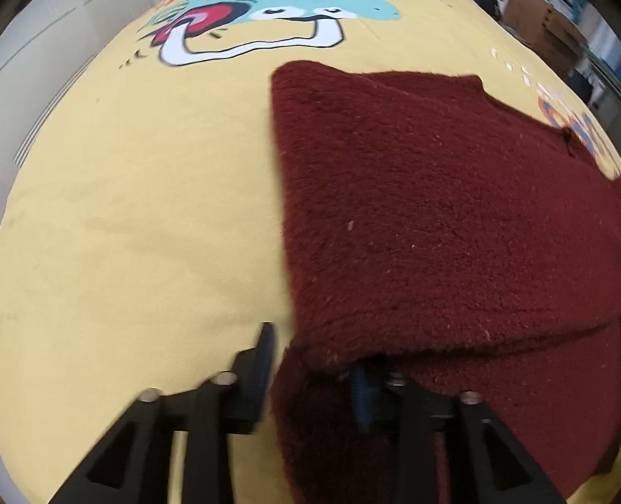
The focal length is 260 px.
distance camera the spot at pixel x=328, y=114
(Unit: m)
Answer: 0.132 m.
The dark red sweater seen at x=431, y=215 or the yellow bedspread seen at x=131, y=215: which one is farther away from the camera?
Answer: The yellow bedspread.
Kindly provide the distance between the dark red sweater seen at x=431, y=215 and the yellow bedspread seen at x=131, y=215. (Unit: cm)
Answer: 18.6 cm.
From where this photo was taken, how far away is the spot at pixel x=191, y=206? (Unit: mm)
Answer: 146 mm.
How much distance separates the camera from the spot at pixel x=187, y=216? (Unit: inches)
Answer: 5.7 in.
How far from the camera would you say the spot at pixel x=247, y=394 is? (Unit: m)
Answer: 0.069 m.
